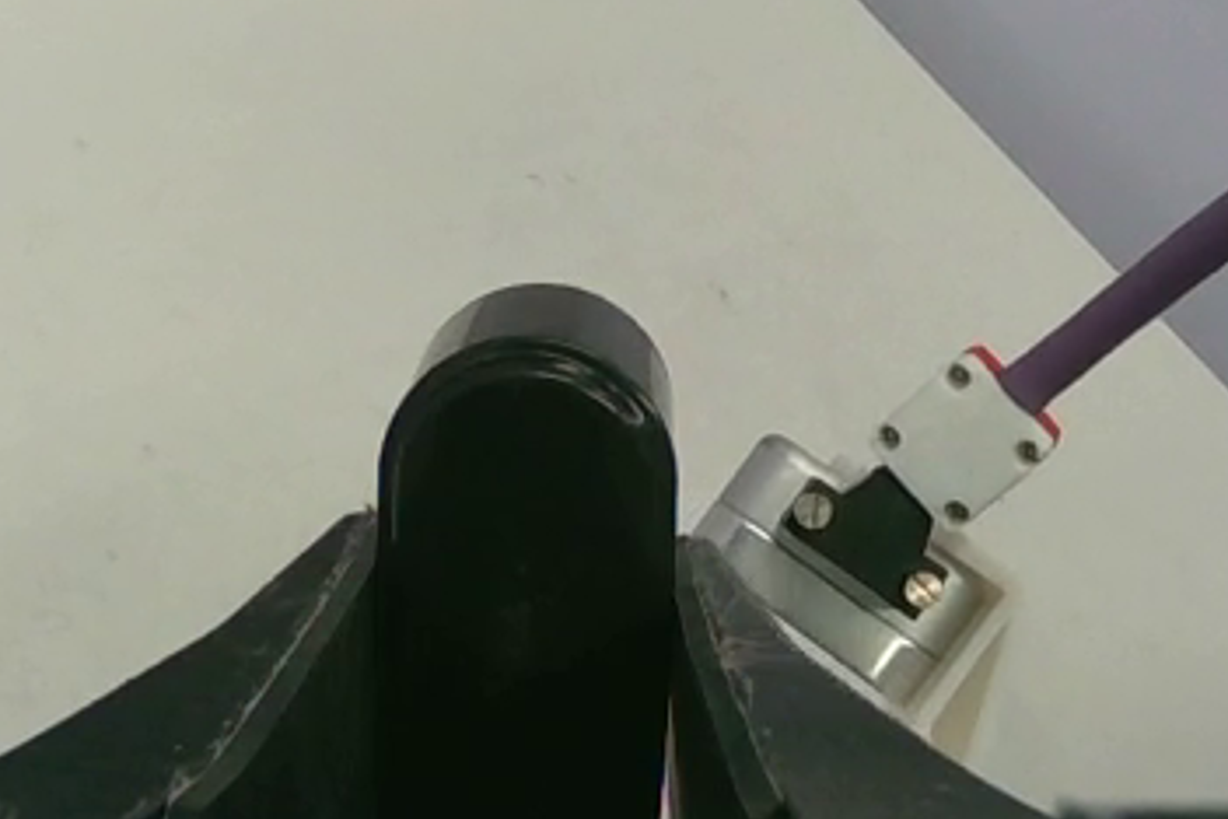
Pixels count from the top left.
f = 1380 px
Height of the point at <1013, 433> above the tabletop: 26.9 cm
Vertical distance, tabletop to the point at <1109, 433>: 0.0 cm
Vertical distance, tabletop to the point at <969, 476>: 26.2 cm
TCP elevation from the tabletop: 26.4 cm
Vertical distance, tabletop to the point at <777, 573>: 23.2 cm
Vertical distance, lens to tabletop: 38.8 cm
